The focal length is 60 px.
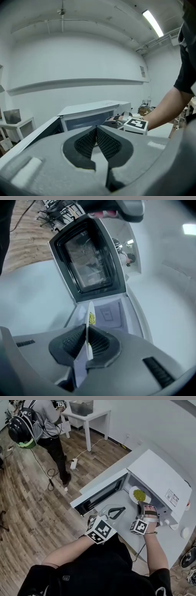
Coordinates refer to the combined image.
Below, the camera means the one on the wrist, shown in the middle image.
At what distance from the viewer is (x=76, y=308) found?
269 mm

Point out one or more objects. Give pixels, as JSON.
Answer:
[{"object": "plate", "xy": [89, 315]}]

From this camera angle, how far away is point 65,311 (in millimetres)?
225

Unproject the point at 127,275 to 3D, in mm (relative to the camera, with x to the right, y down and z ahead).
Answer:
(1176, -861, 2074)

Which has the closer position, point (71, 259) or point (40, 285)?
point (40, 285)

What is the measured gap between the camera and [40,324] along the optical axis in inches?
4.61

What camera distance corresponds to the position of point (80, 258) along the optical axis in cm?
19.5

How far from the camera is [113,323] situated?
38.0cm

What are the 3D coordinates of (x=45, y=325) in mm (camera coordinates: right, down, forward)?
(-165, 92, 131)

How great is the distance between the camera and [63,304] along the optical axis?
0.23 m

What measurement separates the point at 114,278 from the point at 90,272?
0.09 metres

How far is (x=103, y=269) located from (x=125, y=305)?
14.7 cm

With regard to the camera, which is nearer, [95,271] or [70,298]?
[95,271]

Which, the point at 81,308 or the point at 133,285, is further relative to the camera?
the point at 133,285

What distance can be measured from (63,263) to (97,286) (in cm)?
18.0

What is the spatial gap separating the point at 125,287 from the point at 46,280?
0.29 meters

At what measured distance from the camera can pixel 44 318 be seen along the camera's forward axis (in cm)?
13.6

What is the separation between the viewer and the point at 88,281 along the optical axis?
9.42 inches
